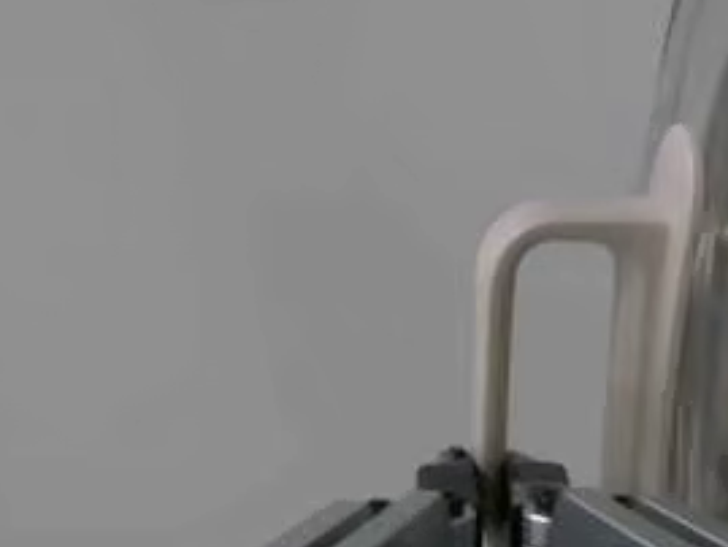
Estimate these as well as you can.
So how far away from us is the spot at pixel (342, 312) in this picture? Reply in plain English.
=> 56.2 centimetres from the camera.
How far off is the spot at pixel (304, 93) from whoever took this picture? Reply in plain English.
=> Its depth is about 52.1 centimetres.
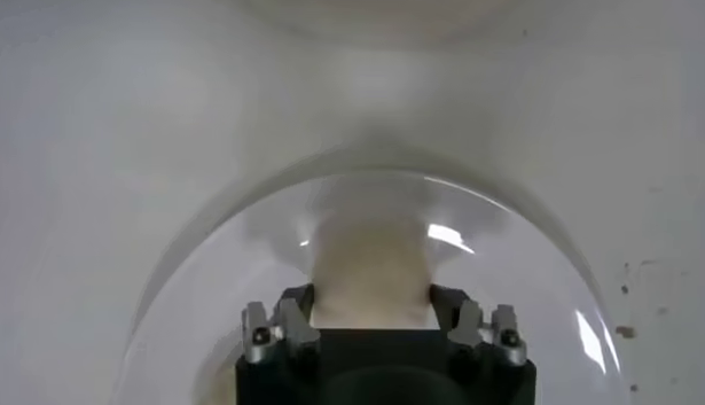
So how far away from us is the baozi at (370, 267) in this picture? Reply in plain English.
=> 24.1 centimetres from the camera.
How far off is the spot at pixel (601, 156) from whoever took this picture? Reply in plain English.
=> Its depth is about 27.9 centimetres.
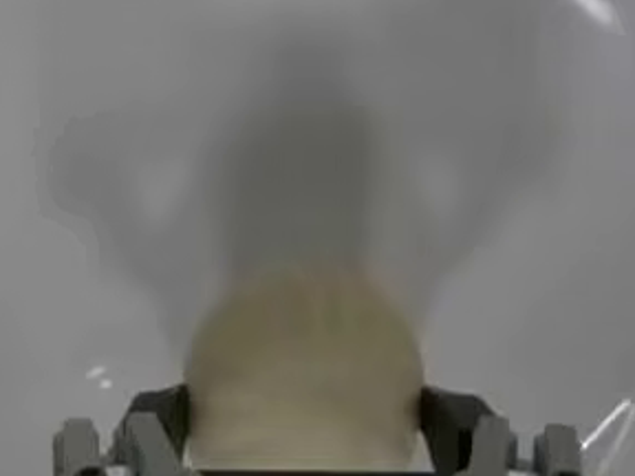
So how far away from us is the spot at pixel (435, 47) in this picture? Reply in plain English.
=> 27.7 centimetres from the camera.
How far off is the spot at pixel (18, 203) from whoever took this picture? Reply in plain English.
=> Its depth is about 25.1 centimetres.
